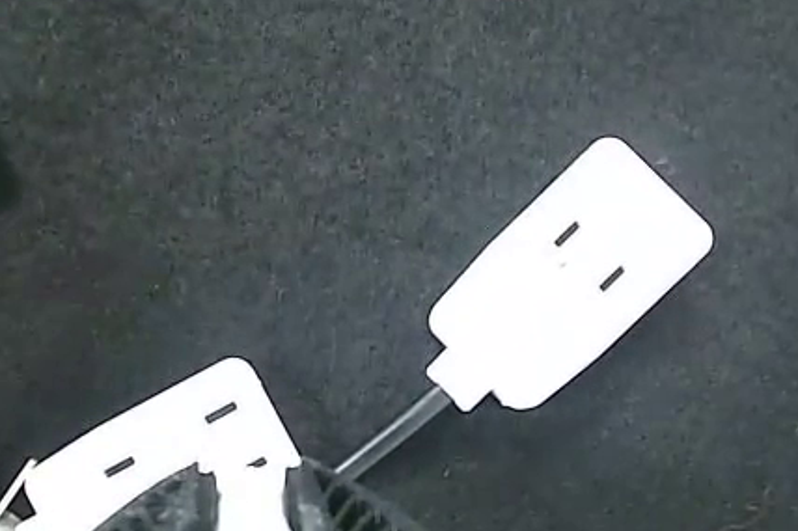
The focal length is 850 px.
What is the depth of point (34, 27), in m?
0.186
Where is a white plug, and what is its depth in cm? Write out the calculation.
Position in the image: (608, 239)
Opposite edges: (448, 394), (665, 183)
Size in pixels = sqrt((665 - 448)^2 + (394 - 183)^2) = 303 px
Real size ≈ 5.5 cm
Distance from the camera = focal length * real size / size in pixels = 850 * 5.5 / 303 = 15.4 cm
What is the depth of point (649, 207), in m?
0.157
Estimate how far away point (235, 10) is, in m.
0.185
